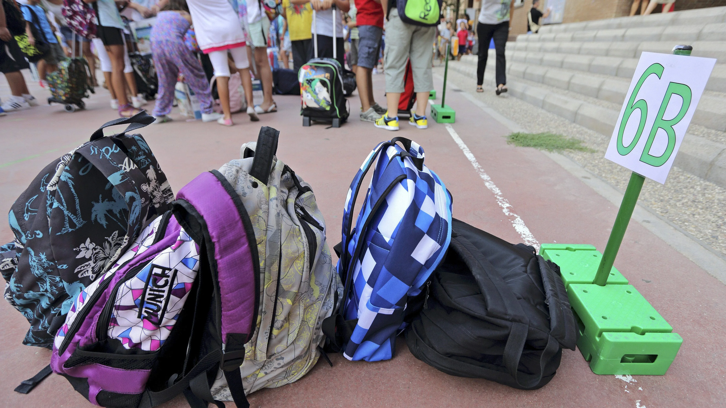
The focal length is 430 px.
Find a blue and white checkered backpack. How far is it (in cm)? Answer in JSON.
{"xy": [386, 248], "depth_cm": 83.3}
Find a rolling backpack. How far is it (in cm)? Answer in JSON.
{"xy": [281, 271], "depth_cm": 76.9}
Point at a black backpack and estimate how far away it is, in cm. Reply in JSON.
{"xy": [493, 313], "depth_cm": 77.1}
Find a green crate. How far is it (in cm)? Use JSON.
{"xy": [621, 331], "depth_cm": 85.6}
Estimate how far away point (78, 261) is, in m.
0.83
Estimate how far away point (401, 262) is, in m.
0.81
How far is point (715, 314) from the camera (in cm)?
101.4
